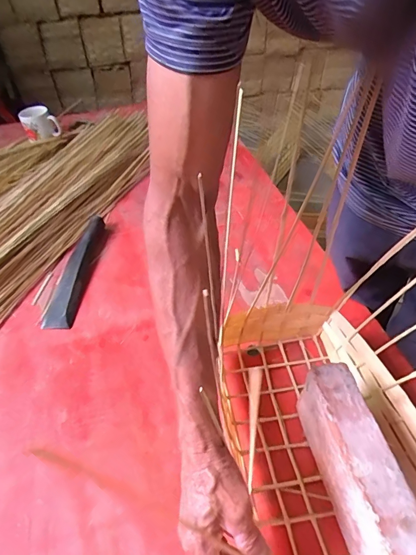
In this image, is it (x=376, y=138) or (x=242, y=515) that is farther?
(x=376, y=138)

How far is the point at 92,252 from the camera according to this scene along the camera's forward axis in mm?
758

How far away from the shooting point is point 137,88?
1899mm

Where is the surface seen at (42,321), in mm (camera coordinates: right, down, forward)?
(-287, 76, 660)

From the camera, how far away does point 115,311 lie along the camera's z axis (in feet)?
2.224

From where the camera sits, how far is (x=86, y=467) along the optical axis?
0.502 metres

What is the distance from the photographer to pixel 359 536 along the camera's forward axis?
0.395m

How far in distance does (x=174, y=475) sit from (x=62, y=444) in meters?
0.160

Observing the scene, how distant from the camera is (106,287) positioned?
71.7 centimetres

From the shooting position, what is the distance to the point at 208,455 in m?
0.359

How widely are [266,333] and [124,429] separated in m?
0.257

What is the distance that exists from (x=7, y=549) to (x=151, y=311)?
374 mm

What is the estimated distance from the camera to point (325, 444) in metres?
0.448

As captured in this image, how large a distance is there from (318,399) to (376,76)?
346 mm

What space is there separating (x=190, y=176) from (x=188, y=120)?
52mm

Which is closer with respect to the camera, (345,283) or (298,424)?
(298,424)

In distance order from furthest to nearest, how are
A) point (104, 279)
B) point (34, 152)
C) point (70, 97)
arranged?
point (70, 97) → point (34, 152) → point (104, 279)

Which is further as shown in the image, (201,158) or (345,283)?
(345,283)

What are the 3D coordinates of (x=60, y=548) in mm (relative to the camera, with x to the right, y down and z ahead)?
(-170, 312, 437)

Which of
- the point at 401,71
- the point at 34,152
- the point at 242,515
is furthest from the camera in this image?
the point at 34,152

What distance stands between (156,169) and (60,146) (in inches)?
32.33

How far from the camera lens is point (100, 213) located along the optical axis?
0.857m

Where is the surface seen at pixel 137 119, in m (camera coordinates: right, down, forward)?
(-0.203, -0.457, 1.097)
